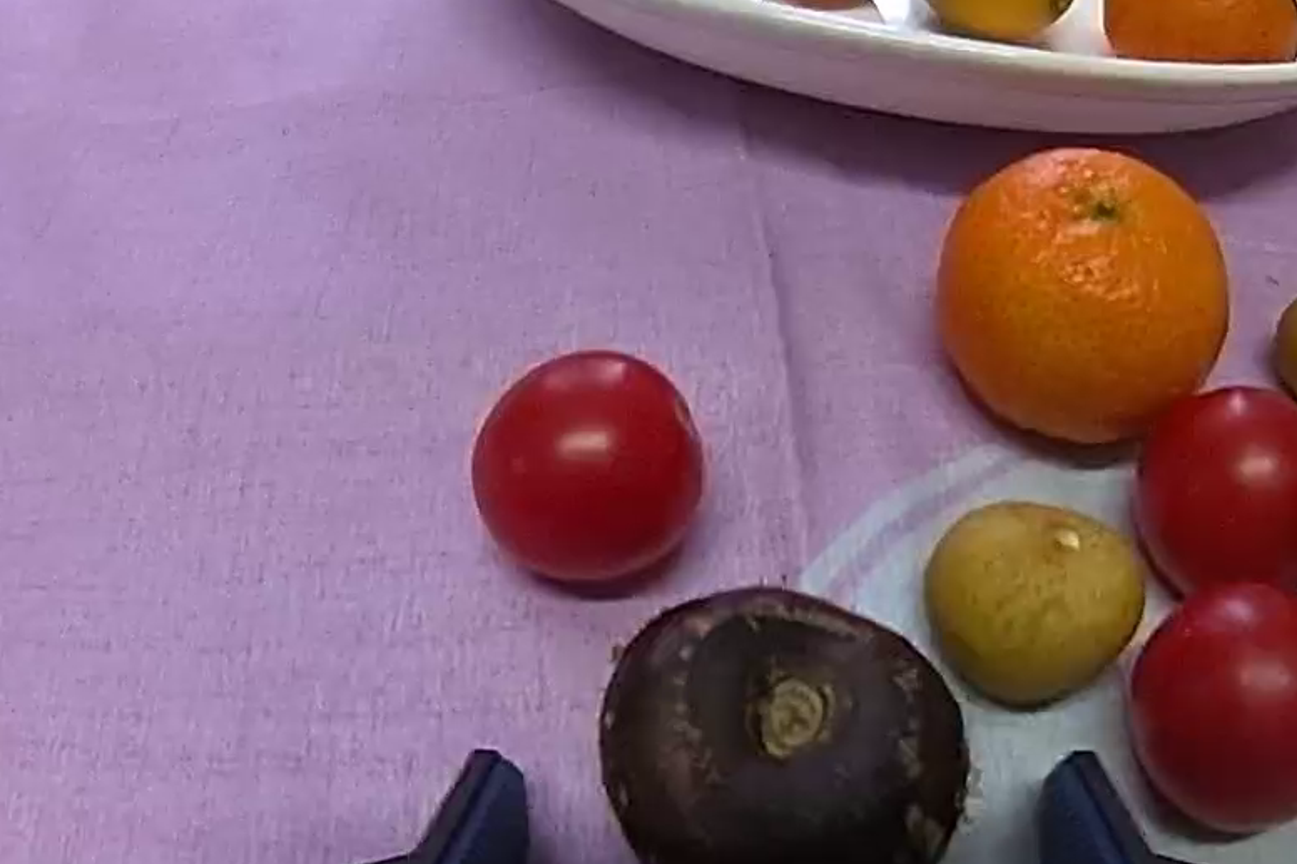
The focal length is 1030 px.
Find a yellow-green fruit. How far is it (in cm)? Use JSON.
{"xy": [1035, 602], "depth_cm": 11.9}
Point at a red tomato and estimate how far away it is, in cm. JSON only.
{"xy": [589, 468], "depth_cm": 12.5}
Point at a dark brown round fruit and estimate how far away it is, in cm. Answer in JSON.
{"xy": [784, 766], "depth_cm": 10.9}
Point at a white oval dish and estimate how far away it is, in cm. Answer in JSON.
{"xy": [915, 81], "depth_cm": 16.7}
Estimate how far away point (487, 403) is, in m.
0.156
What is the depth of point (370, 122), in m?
0.197
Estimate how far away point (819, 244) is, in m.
0.179
